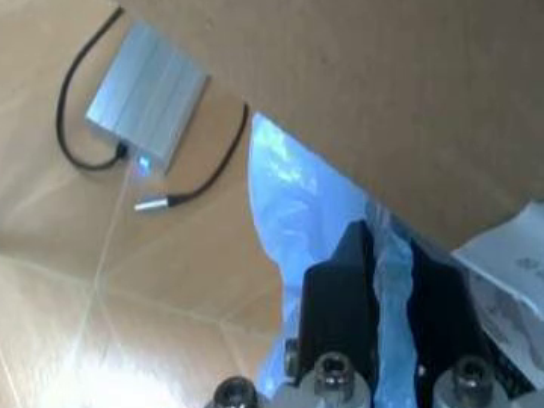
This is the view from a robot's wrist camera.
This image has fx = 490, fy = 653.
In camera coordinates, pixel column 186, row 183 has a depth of 85.0 cm.
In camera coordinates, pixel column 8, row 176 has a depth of 83.8 cm.
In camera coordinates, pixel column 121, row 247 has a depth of 81.1 cm.
